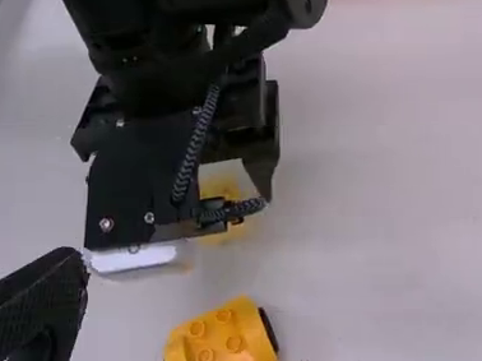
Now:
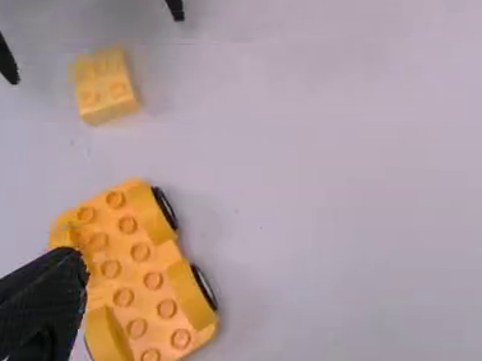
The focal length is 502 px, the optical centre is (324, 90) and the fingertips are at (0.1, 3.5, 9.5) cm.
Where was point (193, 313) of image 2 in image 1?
out of view
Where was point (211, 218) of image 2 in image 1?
[310, 344]
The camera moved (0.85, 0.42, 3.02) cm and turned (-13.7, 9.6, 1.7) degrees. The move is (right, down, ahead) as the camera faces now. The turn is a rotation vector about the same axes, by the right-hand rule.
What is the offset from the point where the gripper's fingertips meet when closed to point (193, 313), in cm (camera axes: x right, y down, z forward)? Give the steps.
Same point in image 1: out of view, so can't triangulate
Depth by eye: about 24.6 cm
Right of the camera = (x - centre x) * depth / focal length = (193 - 324) * 24.6 / 502 = -6.4 cm
Down from the camera = (y - centre y) * depth / focal length = (313 - 90) * 24.6 / 502 = 10.9 cm
Offset = (right, down, depth) - fingertips = (-6.4, 10.9, 24.6) - (0.1, 3.5, 9.5) = (-6.5, 7.4, 15.1) cm
Between the fingers? no
